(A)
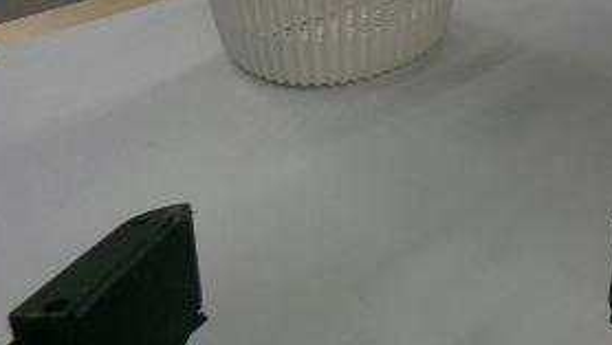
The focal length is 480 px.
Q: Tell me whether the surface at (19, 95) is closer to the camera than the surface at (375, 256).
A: No
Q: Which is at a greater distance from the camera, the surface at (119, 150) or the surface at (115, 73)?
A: surface at (115, 73)
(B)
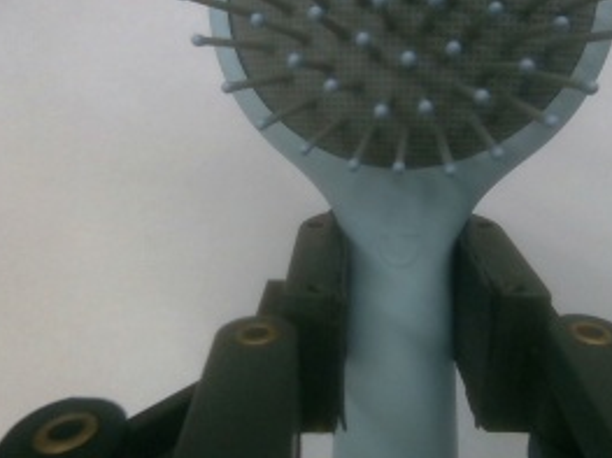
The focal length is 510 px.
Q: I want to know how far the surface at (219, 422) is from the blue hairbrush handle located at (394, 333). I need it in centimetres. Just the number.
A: 4.1
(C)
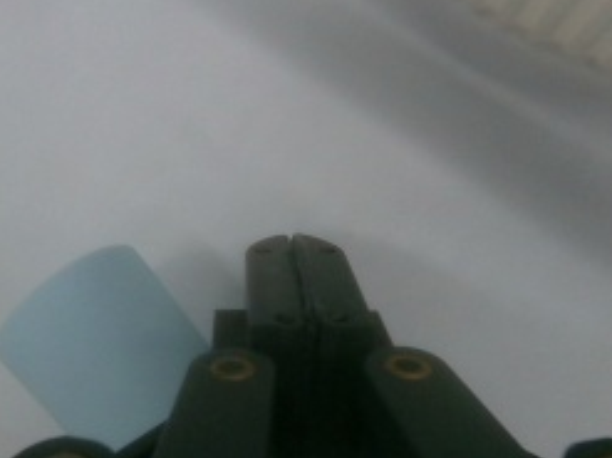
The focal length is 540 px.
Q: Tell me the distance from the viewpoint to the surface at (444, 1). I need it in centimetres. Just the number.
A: 13.5
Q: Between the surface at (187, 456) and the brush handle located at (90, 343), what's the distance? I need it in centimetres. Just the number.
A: 7.0
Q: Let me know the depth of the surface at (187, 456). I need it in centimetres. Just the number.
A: 5.4
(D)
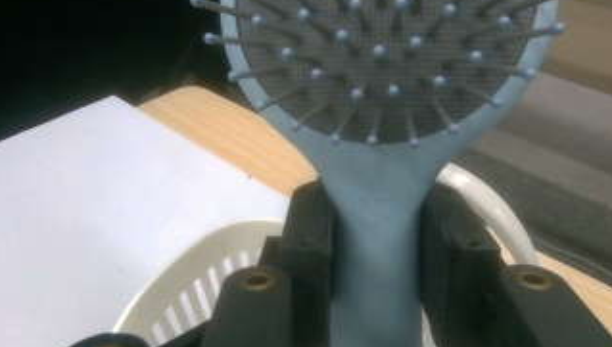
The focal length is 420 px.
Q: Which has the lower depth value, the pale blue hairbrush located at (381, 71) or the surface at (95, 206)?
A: pale blue hairbrush located at (381, 71)
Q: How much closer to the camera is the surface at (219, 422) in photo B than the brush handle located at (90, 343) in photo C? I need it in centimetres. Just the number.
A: 5.8
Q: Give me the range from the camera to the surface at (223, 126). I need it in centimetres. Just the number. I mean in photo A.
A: 26.4
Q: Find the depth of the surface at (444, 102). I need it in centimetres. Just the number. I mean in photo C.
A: 12.9
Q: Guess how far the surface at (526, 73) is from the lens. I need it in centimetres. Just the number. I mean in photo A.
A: 27.3
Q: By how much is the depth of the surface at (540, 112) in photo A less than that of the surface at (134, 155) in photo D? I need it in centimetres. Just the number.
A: 14.0
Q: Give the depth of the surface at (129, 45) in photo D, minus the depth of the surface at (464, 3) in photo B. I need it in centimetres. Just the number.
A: 82.3
